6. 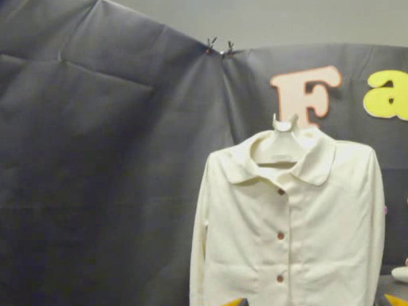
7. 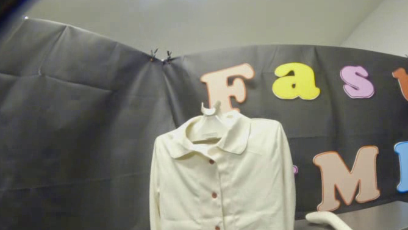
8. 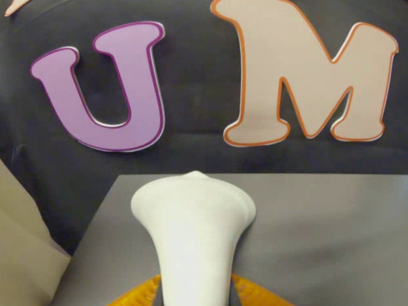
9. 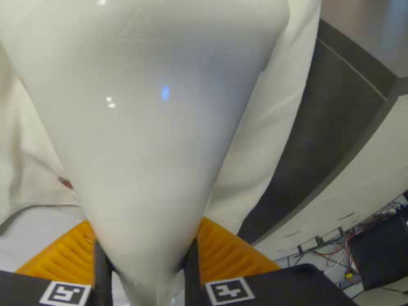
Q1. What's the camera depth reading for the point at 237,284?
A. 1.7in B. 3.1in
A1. B. 3.1in

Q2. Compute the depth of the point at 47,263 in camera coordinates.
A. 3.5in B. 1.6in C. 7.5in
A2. A. 3.5in

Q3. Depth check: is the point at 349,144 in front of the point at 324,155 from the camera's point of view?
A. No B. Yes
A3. B. Yes

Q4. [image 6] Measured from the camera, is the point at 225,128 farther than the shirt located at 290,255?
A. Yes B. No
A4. A. Yes

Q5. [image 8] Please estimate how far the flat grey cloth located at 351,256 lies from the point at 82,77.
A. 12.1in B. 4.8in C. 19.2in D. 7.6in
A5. C. 19.2in

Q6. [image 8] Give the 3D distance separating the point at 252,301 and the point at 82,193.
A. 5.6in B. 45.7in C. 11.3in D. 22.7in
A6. D. 22.7in

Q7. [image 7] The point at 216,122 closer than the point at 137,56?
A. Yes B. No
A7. A. Yes

